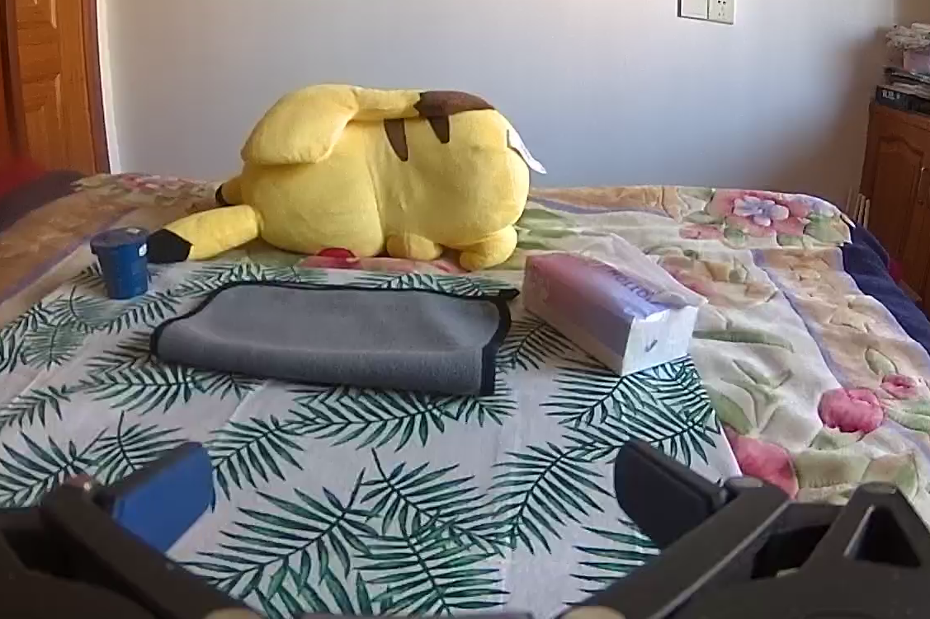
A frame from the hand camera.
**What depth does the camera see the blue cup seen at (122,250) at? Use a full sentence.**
Relative to the camera, the blue cup seen at (122,250) sits at a depth of 60.1 centimetres.

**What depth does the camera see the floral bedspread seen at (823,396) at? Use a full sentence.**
Relative to the camera, the floral bedspread seen at (823,396) sits at a depth of 48.1 centimetres.

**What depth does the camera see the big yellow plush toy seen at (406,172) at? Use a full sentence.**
Relative to the camera, the big yellow plush toy seen at (406,172) sits at a depth of 75.7 centimetres.

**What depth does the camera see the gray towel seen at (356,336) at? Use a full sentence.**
Relative to the camera, the gray towel seen at (356,336) sits at a depth of 52.6 centimetres.

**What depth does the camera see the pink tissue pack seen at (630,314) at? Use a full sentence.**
Relative to the camera, the pink tissue pack seen at (630,314) sits at a depth of 47.1 centimetres.

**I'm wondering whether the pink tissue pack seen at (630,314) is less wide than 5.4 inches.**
Yes.

